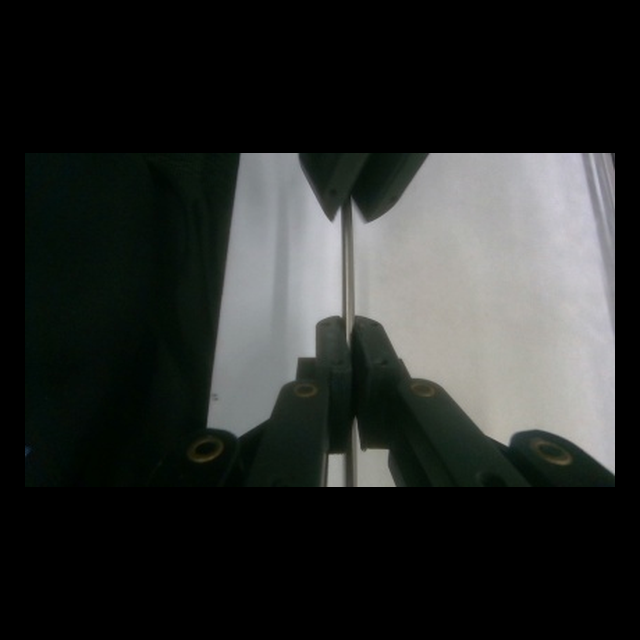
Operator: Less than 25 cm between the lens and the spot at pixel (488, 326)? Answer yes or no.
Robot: yes
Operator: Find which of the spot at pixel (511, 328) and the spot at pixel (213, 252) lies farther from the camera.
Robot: The spot at pixel (511, 328) is the farther one.
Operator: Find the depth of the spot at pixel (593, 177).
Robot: Around 21.9 cm.
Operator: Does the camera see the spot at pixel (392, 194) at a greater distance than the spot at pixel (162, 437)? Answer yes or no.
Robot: no
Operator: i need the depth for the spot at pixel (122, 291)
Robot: Somewhere near 14.7 cm.
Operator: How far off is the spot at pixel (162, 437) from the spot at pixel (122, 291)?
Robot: They're about 7.3 cm apart.
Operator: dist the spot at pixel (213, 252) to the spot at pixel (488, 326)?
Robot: I'd say 15.3 cm.
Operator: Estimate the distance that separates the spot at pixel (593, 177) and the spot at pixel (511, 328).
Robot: Best guess: 14.8 cm.
